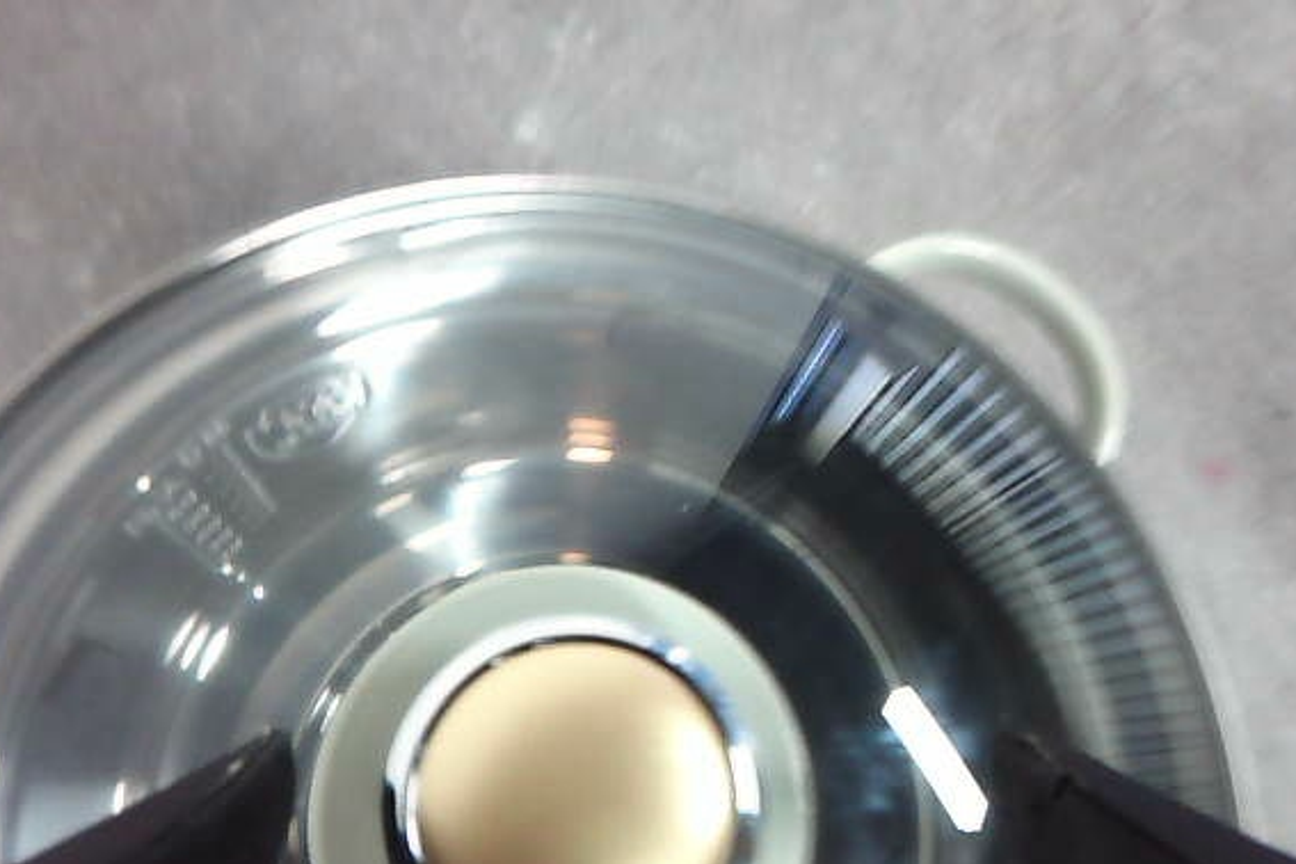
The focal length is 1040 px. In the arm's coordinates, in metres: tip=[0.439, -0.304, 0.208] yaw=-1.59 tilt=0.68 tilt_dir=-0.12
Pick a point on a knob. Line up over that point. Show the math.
Knob: pixel (561, 812)
Going straight down, the gripper lands at: (645, 759)
Offset right in the picture ≈ -0.011 m
Offset up in the picture ≈ -0.007 m
Picture right, in the arm's axes = (cos(yaw), sin(yaw)) = (cos(-1.59), sin(-1.59)) = (-0.019, -1.000)
Picture up, in the arm's axes = (-sin(yaw), cos(yaw)) = (1.000, -0.019)
Move = offset right × picture right + offset up × picture up = -0.011 × (-0.019, -1.000) + (-0.007) × (1.000, -0.019) = (-0.007, 0.011) m
Target = tip + move = (0.439, -0.304) + (-0.007, 0.011) = (0.432, -0.293) m
Length of the move = √((-0.007)² + 0.011²) = 0.013 m
Lined up already (within 0.02 m)? 0.013 < 0.02, so yes
